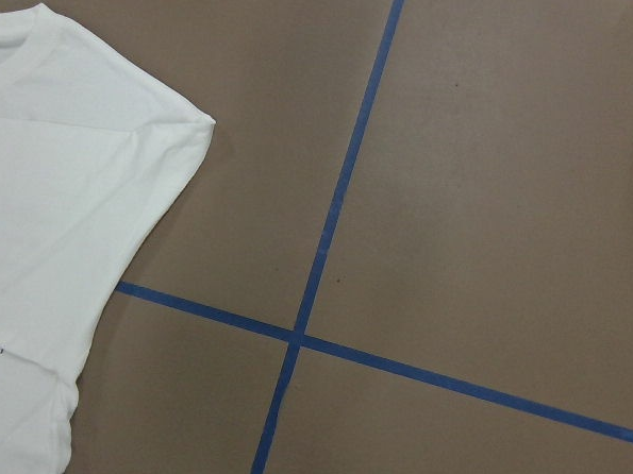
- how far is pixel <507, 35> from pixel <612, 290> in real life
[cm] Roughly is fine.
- Around 25 cm.
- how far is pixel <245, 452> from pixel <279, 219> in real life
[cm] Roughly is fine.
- Around 20 cm.
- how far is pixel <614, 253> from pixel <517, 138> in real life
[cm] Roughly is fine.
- Around 13 cm.
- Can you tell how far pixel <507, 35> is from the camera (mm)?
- Depth: 472 mm.
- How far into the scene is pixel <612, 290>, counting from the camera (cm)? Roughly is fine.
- Estimated at 42 cm.
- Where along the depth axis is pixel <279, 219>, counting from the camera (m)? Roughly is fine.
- Depth: 0.44 m.
